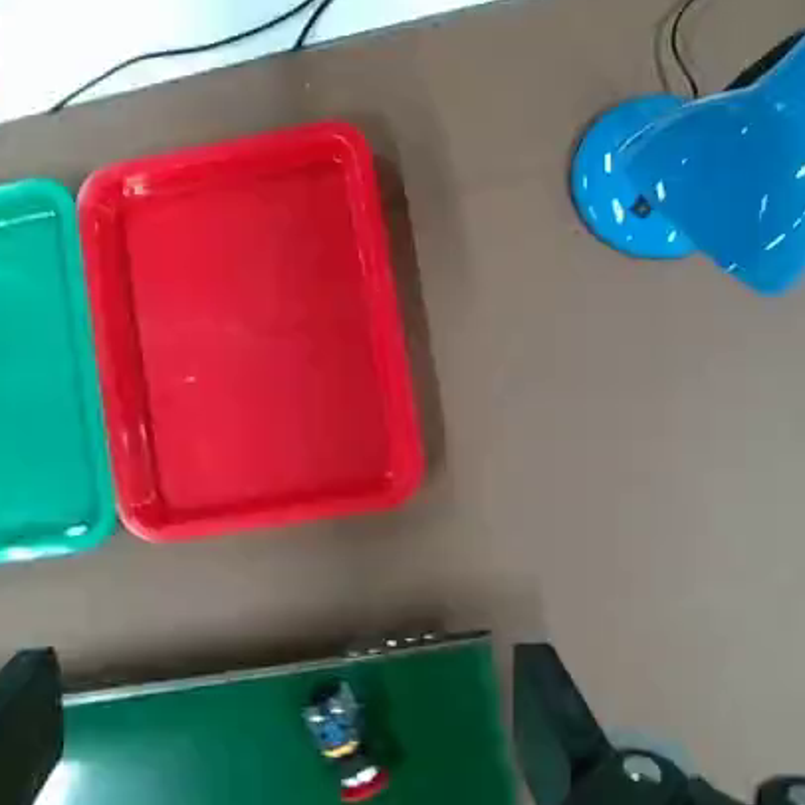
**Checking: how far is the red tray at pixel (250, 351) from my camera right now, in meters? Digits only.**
0.678

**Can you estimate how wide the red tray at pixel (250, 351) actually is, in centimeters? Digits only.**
26.2

